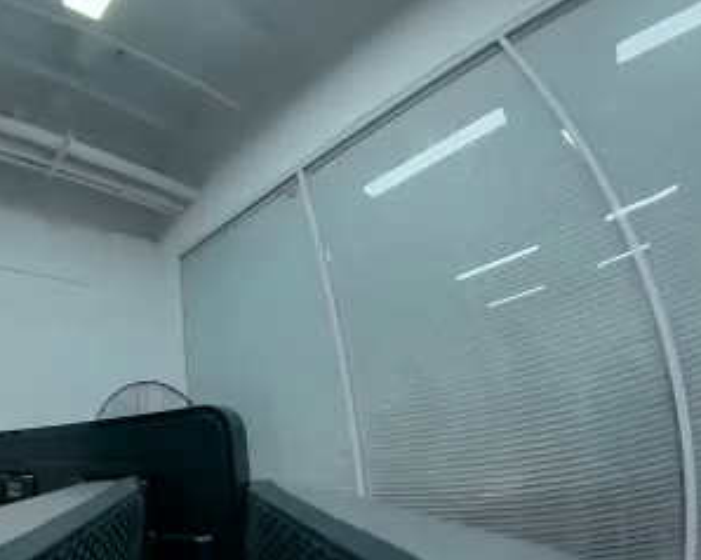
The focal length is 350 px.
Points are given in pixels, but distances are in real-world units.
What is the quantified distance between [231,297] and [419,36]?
1.54m

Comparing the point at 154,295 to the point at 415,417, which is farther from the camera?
the point at 154,295

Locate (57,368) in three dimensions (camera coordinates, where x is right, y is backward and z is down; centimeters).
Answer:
(-142.3, -132.2, 44.7)

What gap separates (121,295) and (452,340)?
1783mm

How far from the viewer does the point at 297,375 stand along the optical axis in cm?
152.6

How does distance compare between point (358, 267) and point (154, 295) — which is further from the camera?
point (154, 295)

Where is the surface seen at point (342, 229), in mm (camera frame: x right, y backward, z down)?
(-30, -1569, -216)

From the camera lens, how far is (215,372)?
175.6 centimetres

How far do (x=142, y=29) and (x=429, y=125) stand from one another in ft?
5.61

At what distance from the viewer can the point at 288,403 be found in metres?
1.51

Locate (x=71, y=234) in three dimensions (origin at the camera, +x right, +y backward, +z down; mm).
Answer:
(-1625, -1674, -316)

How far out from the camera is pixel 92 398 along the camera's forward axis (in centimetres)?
142.3

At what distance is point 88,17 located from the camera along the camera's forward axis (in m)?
1.38

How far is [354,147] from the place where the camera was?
5.300ft

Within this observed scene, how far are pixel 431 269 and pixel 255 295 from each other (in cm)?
85.3

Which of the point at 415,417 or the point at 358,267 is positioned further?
the point at 358,267

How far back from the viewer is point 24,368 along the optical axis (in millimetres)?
1174

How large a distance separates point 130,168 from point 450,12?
69.83 inches

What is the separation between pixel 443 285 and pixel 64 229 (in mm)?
2041

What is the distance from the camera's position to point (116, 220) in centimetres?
200.2

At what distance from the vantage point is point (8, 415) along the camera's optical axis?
1025 mm
